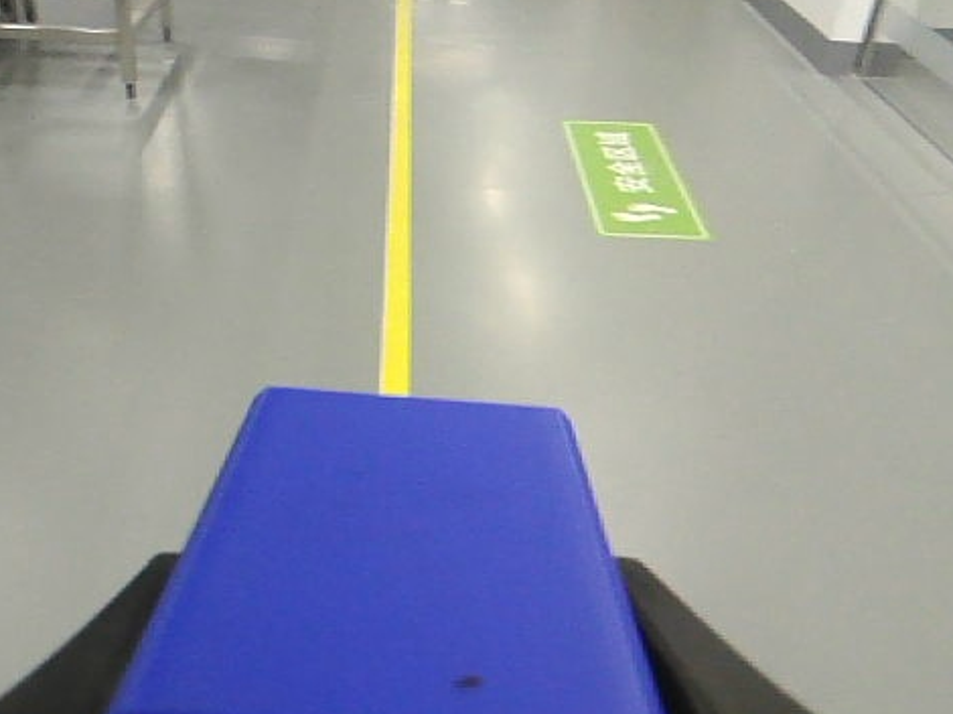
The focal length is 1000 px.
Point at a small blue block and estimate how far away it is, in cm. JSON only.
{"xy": [390, 696], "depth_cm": 8.6}
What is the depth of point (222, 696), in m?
0.085
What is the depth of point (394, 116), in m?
3.027
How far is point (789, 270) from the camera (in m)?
2.327
